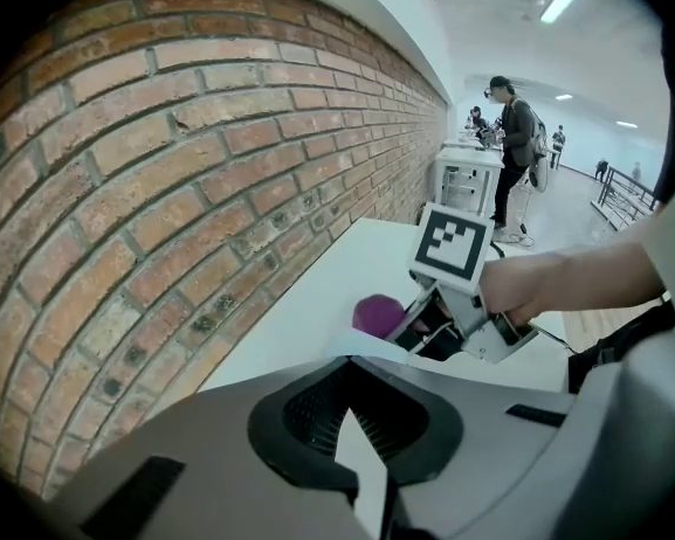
Operator: Find how much deeper the surface at (228, 288) is than the surface at (505, 275) in this image. Use m.
Robot: 0.181 meters
Operator: Find how much deeper the surface at (348, 234) is than the surface at (302, 124) in this image. Use m.
Robot: 0.231 meters
Operator: Find how much deeper the surface at (332, 205) is than the surface at (264, 253) in this image. Use m.
Robot: 0.142 meters
Operator: i need the depth for the surface at (337, 305)
Use m.
Robot: 0.377 meters
Operator: Work out how far the surface at (348, 234) is from the surface at (264, 253). Use m.
Robot: 0.291 meters
